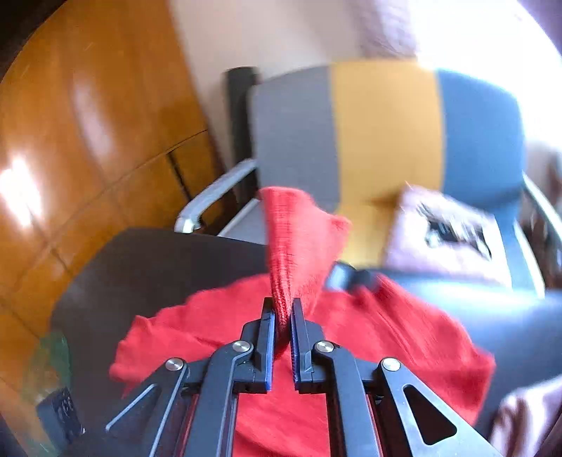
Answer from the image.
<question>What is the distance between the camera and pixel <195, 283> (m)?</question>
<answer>About 0.365 meters</answer>
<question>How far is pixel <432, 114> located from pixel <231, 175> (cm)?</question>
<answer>About 76.7 centimeters</answer>
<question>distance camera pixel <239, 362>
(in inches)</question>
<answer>About 2.8 inches</answer>
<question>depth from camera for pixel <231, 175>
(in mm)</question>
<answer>About 810 millimeters</answer>
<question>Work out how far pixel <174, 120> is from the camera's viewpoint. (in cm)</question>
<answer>About 92.0 centimeters</answer>
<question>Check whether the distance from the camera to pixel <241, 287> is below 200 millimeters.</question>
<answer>No</answer>
